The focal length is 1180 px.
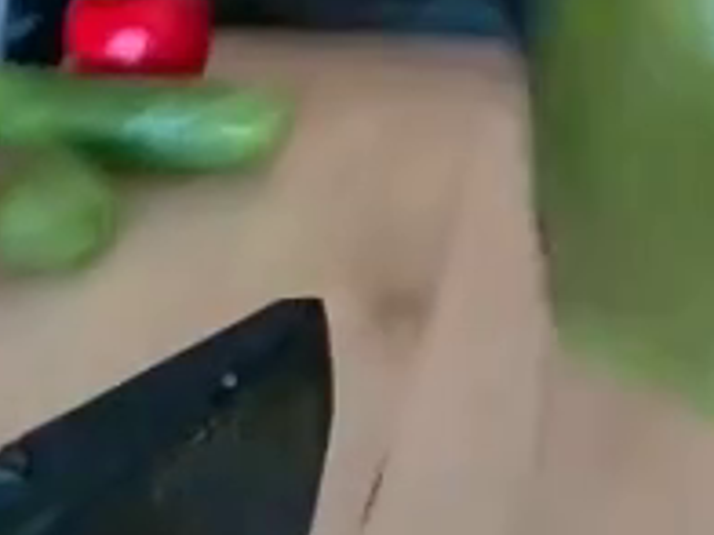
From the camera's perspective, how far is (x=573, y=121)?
8.6cm

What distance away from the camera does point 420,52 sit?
0.628 meters

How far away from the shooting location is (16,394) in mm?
488

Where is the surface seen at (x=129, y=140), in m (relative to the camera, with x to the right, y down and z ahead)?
(-0.097, -0.058, 0.556)

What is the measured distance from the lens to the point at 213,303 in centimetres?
50.7

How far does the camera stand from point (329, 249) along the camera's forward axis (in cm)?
52.4

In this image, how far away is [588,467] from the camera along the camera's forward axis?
418 mm

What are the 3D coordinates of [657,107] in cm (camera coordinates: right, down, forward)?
(2.0, -1.1, 7.7)

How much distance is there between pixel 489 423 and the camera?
1.440 ft

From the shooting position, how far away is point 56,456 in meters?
0.081

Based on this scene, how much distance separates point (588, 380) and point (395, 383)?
7.3 centimetres

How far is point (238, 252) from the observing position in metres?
0.530

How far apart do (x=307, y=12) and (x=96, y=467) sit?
23.36 inches

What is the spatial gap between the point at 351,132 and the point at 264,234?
0.078m

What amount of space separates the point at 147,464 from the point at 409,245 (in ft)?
1.439

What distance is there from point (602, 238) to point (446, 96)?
0.515 m

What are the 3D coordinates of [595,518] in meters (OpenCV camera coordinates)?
(0.081, 0.085, 0.401)
